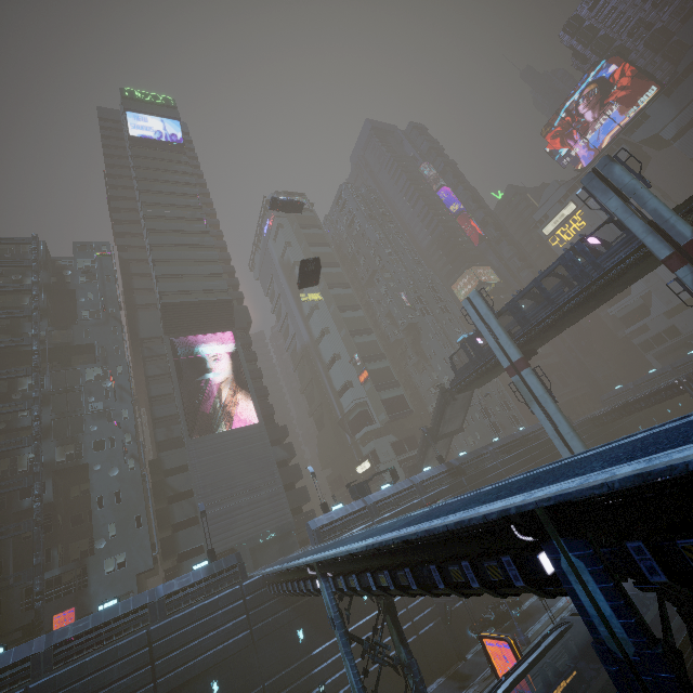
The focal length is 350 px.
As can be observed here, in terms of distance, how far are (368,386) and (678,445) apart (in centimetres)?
5758

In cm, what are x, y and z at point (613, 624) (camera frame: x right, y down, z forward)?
(427, 444, 554)

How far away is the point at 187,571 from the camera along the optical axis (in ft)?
118

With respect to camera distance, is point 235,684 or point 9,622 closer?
point 235,684

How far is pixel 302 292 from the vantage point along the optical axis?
7456 cm

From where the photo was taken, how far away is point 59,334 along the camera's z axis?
4253 centimetres

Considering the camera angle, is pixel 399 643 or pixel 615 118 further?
pixel 615 118

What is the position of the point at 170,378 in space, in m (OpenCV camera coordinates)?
(-23.61, 4.29, 46.50)

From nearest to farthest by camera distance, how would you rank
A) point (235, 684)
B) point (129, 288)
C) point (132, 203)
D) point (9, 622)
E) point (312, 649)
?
point (235, 684), point (312, 649), point (9, 622), point (129, 288), point (132, 203)

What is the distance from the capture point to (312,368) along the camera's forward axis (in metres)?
74.8

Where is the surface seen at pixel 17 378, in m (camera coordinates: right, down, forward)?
(-36.31, 3.53, 38.28)

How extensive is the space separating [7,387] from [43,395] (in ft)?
11.8

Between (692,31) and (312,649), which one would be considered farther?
(692,31)

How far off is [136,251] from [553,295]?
58595 mm

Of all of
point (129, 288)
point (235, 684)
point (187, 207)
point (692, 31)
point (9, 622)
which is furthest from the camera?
point (692, 31)

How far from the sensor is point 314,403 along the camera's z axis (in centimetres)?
7612

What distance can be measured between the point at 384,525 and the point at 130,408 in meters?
36.9

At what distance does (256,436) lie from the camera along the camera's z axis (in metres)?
43.1

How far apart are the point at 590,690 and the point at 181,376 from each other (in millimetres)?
63456

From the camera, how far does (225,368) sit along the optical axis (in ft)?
219

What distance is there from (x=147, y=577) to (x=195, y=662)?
2584cm

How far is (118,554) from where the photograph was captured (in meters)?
33.5

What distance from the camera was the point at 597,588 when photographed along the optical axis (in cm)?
569
